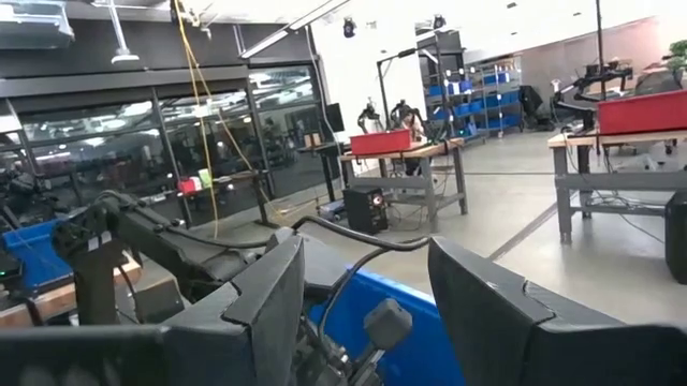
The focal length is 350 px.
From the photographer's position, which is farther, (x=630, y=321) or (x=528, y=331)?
(x=630, y=321)

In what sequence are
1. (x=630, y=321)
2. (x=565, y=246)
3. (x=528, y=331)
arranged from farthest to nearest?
1. (x=565, y=246)
2. (x=630, y=321)
3. (x=528, y=331)

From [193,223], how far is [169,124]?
4.626ft

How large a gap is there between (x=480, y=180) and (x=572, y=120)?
1.822 m

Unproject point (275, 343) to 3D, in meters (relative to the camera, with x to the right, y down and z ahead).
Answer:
(-0.014, 0.033, 0.075)

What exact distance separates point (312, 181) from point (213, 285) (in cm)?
554.0

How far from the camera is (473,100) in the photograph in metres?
6.228

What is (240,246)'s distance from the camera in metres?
0.393

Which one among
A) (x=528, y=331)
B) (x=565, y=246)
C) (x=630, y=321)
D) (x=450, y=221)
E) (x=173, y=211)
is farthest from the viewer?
(x=173, y=211)

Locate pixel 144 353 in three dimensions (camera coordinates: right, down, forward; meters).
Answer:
(-0.020, 0.017, 0.036)

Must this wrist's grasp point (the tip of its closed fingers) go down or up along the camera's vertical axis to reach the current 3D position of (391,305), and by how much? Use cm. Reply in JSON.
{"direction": "down", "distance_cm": 9.3}

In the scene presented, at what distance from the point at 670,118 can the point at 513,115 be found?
14.662 ft

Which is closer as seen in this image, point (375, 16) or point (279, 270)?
point (279, 270)

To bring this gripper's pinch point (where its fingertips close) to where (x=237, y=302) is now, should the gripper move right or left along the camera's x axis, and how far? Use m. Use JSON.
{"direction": "left", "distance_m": 0.030}

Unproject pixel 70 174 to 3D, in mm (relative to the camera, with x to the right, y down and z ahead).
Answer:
(-3319, -203, 4251)

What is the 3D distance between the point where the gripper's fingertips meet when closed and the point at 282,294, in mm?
39

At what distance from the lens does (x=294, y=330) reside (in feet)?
0.307

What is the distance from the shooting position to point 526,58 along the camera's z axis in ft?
19.269

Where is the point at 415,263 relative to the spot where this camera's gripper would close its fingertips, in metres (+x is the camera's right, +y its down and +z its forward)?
(0.631, 0.609, 2.934)

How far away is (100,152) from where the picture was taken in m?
4.418

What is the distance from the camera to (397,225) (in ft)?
13.290

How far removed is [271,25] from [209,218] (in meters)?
3.122

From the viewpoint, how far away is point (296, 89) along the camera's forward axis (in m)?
5.741

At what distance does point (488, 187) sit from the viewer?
4.730 m

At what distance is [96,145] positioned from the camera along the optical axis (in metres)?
4.394

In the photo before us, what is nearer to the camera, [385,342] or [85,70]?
[385,342]
